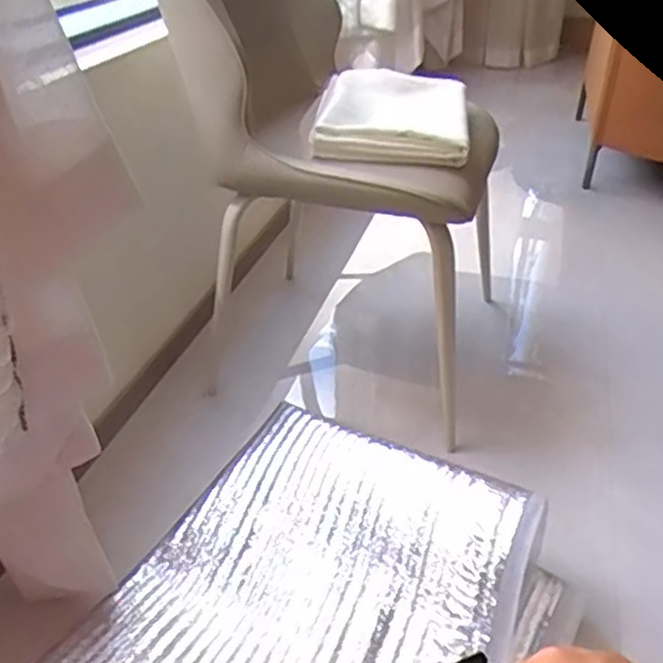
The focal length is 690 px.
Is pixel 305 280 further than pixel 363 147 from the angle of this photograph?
Yes

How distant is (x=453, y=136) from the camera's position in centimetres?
108.9

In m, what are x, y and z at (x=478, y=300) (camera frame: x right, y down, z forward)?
(0.343, -0.073, 1.618)

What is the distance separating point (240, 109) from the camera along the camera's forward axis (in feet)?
3.392

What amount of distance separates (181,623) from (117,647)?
86mm

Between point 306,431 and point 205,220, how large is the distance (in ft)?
1.552

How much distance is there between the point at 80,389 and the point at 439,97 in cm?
83.3

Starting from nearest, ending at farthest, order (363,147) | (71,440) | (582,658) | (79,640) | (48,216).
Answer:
(582,658), (48,216), (71,440), (79,640), (363,147)

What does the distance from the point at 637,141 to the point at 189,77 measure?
1445 millimetres

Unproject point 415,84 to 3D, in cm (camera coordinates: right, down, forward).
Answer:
(15.5, -45.6, 127.8)

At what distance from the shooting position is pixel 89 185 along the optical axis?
0.661 m

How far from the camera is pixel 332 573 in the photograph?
937 millimetres

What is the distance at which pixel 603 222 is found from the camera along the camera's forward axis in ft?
7.265

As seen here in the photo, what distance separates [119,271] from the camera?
1.251 m

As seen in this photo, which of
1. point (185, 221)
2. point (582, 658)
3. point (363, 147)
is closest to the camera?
point (582, 658)

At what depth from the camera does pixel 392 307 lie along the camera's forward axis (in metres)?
2.269

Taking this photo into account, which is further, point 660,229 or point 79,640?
point 660,229

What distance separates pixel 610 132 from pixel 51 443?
189.0 centimetres

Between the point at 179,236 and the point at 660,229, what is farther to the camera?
the point at 660,229

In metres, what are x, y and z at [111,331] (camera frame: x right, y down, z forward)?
(-0.401, 0.001, 1.266)

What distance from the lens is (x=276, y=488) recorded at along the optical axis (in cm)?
102.6

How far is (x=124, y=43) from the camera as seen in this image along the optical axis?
3.889 feet

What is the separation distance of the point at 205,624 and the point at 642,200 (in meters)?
1.855
